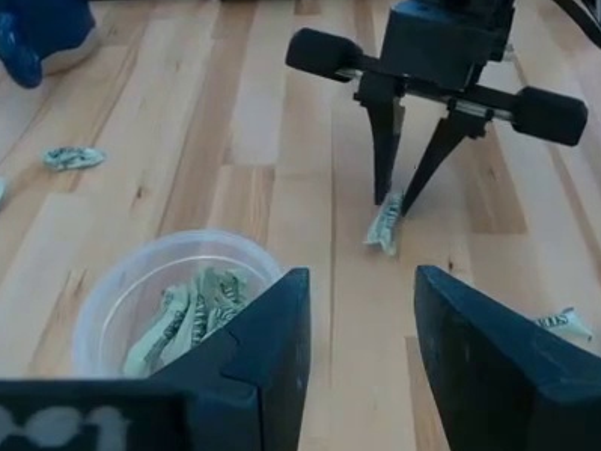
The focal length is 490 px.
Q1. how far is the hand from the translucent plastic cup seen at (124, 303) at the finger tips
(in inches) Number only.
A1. 7.8

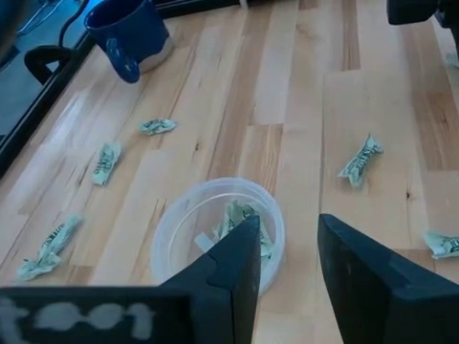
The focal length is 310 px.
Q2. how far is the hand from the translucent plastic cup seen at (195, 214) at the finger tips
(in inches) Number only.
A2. 7.0

